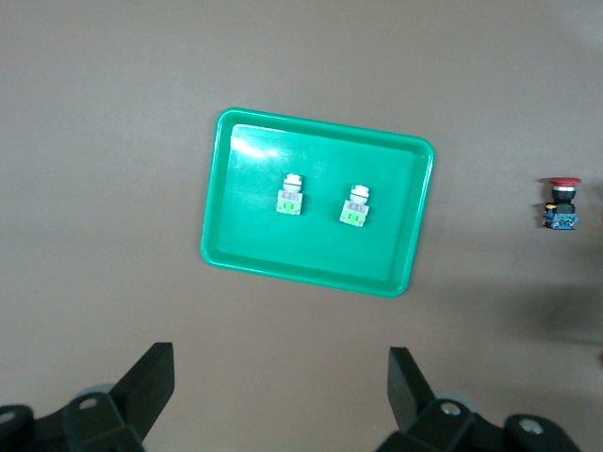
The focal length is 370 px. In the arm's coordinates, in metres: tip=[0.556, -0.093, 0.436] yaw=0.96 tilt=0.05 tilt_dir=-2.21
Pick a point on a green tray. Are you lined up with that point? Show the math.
Green tray: at (308, 247)
Spot straight below the gripper: (312, 244)
Error right in the picture ≈ -0.006 m
Error up in the picture ≈ -0.004 m
Picture right, in the arm's axes = (cos(yaw), sin(yaw)) = (cos(0.96), sin(0.96)) = (0.574, 0.819)
Picture up, in the arm's axes = (-sin(yaw), cos(yaw)) = (-0.819, 0.574)
Move = error right × picture right + error up × picture up = -0.006 × (0.574, 0.819) + (-0.004) × (-0.819, 0.574) = (0.000, -0.007) m
Target = tip + move = (0.556, -0.093) + (0.000, -0.007) = (0.556, -0.100) m
Length of the move = √(0.000² + (-0.007)²) = 0.007 m
Lined up (within 0.02 m)? 0.007 < 0.02, so yes
